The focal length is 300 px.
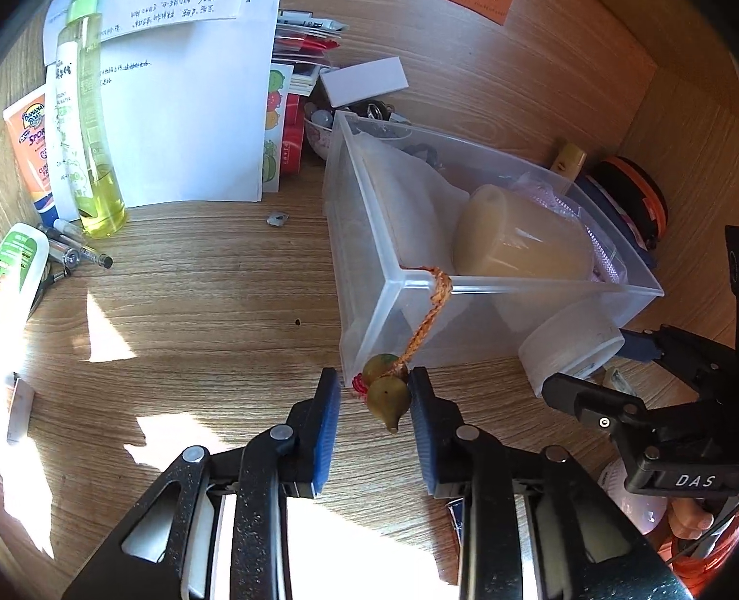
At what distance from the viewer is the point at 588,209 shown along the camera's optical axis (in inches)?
9.03

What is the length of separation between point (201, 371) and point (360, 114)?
227 mm

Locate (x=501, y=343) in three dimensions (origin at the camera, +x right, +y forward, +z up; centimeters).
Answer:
(7.1, 14.8, -2.4)

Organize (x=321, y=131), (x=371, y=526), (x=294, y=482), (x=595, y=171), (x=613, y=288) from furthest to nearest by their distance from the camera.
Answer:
(x=595, y=171), (x=321, y=131), (x=613, y=288), (x=371, y=526), (x=294, y=482)

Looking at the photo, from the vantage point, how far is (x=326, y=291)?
0.174 m

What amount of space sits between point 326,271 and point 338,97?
6.11 inches

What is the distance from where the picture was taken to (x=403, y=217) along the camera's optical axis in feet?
0.441

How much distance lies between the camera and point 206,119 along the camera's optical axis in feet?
0.503

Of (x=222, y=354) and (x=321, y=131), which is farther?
(x=321, y=131)

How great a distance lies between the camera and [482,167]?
22.3cm

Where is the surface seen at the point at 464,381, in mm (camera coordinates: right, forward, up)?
(52, 155, -45)

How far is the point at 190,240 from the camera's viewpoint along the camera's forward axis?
17.5 cm

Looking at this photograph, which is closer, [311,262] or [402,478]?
[402,478]

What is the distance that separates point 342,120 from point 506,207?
11.4 cm

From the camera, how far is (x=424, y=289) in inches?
3.35

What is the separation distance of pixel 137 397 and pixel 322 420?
10.2 cm

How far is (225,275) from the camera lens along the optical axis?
0.164 meters

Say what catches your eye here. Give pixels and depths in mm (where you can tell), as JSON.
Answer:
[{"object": "yellow bottle", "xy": [88, 135]}, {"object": "orange braided cord", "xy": [437, 303]}, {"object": "olive gourd charm", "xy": [386, 398], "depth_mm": 101}, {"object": "clear plastic bin", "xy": [376, 299]}]
